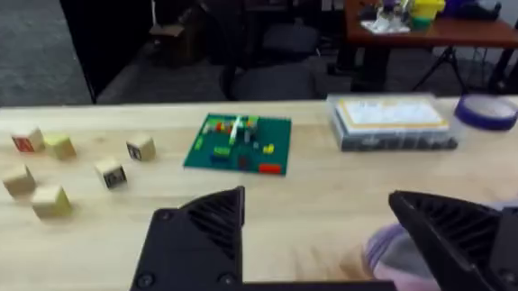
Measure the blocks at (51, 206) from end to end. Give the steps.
Actual size ≈ 4.4 cm
Edges: (48, 186), (53, 218)
Size in the image = √((53 − 48)² + (218 − 186)²) = 32 px
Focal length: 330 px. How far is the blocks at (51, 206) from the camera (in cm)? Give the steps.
Distance from the camera = focal length × actual size / size in the image = 330 × 4.4 / 32 = 45.4 cm
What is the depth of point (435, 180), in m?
0.489
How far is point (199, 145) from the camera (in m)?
0.559
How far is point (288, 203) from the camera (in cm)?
45.8
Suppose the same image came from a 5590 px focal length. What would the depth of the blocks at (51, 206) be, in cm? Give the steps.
Distance from the camera = focal length × actual size / size in the image = 5590 × 4.4 / 32 = 768.6 cm
